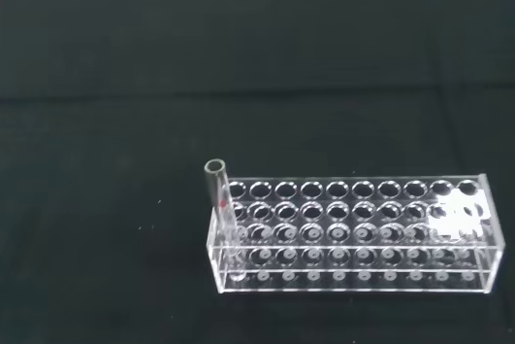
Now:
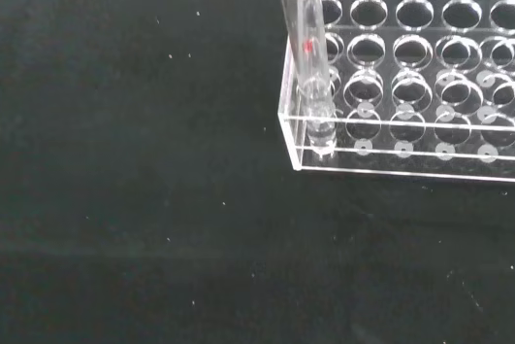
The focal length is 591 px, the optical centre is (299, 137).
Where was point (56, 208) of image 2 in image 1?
[59, 329]
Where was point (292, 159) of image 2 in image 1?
[217, 284]
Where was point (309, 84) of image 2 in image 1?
[226, 228]
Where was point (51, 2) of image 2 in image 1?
[61, 200]
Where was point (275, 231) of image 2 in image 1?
[208, 333]
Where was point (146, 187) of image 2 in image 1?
[122, 311]
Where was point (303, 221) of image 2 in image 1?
[226, 325]
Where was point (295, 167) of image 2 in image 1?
[219, 291]
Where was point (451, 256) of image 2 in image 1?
[320, 338]
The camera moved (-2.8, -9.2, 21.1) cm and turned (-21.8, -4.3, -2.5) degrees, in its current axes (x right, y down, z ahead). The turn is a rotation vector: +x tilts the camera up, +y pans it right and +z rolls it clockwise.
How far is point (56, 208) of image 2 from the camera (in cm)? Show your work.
Match in image 1: (59, 329)
Lens distortion: small
With the camera's turn undone = (59, 329) rotated by (21.8, 4.3, 2.5) degrees = (116, 87)
Disparity in y = 87 - 208 = -121 px
Pixels from centre = 87 - 137 = -50 px
Depth = (focal length · move down - pixels from centre · move ahead) / disparity = (591 · (-9.2) - (-50) · 21.1) / (-121) = (-5437.2 - (-1055)) / (-121) = -4382.2 / (-121) = 36.2 cm
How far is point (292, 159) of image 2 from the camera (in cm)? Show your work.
Match in image 1: (217, 284)
Lens distortion: small
With the camera's turn undone = (217, 284) rotated by (21.8, 4.3, 2.5) degrees = (262, 53)
Disparity in y = 53 - 159 = -106 px
Pixels from centre = 53 - 137 = -84 px
Depth = (focal length · move down - pixels from centre · move ahead) / disparity = (591 · (-9.2) - (-84) · 21.1) / (-106) = (-5437.2 - (-1772.4)) / (-106) = -3664.8 / (-106) = 34.6 cm
